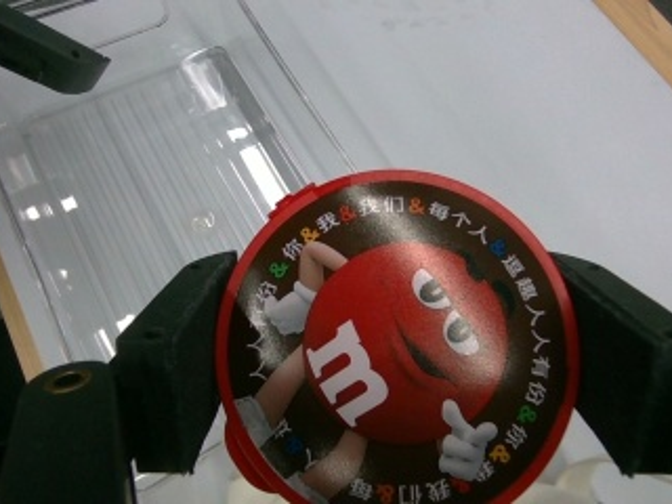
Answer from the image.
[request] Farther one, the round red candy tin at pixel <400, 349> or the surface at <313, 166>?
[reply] the surface at <313, 166>
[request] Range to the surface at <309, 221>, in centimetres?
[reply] 7.3 centimetres
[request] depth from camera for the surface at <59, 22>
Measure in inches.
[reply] 13.4 inches
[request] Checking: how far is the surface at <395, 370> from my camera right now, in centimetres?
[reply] 7.0 centimetres
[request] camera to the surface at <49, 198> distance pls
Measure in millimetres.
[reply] 294 millimetres
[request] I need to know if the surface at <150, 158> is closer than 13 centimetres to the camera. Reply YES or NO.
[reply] NO
